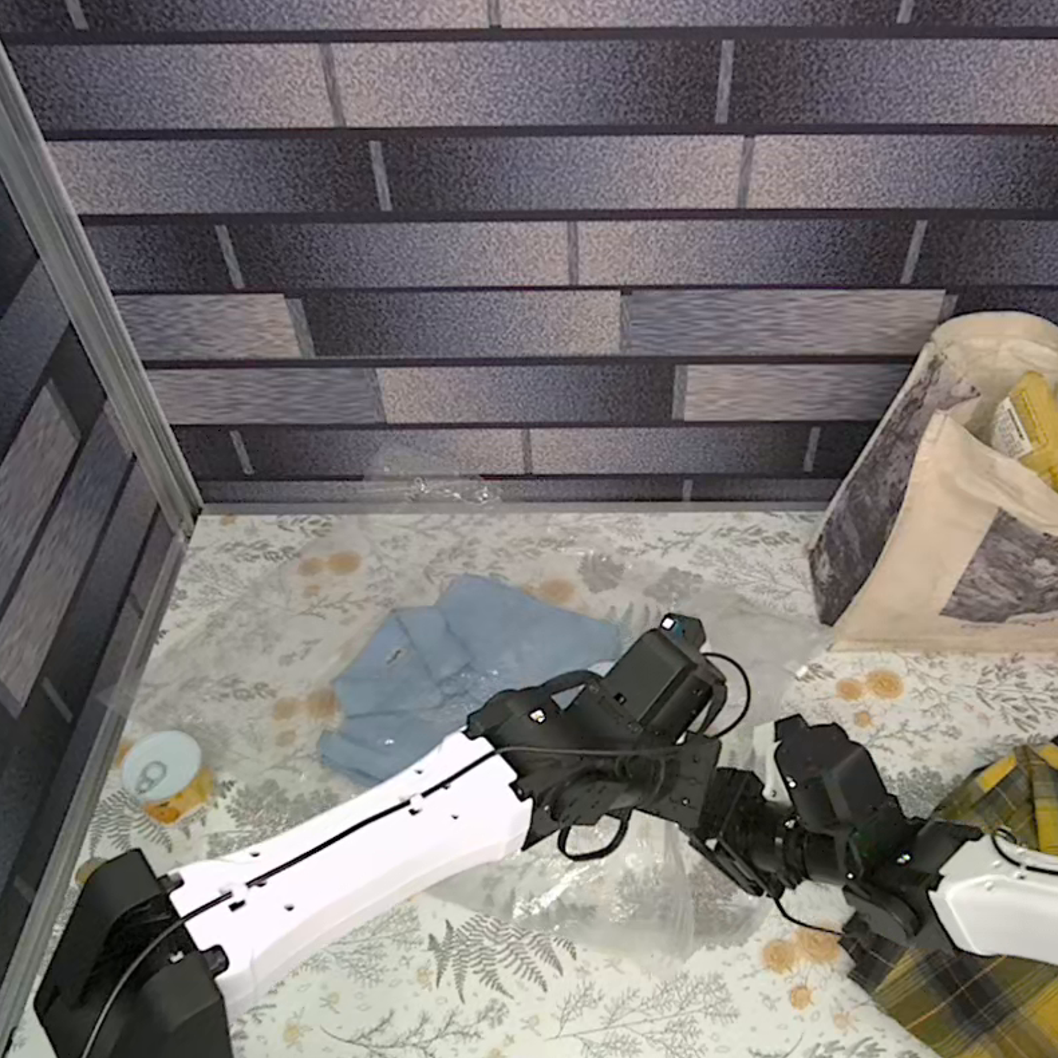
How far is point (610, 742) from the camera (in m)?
0.60
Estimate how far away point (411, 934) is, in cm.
89.2
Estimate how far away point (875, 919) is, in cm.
67.1
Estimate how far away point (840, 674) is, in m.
1.08
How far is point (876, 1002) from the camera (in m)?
0.84
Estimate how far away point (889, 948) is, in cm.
84.1
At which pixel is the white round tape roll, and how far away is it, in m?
(160, 766), 0.934 m
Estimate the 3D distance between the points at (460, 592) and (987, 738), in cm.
60.6
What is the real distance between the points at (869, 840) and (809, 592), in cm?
49.7
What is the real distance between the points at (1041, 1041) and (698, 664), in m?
0.48
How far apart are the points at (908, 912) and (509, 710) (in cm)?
30.8
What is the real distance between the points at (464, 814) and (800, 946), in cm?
49.1
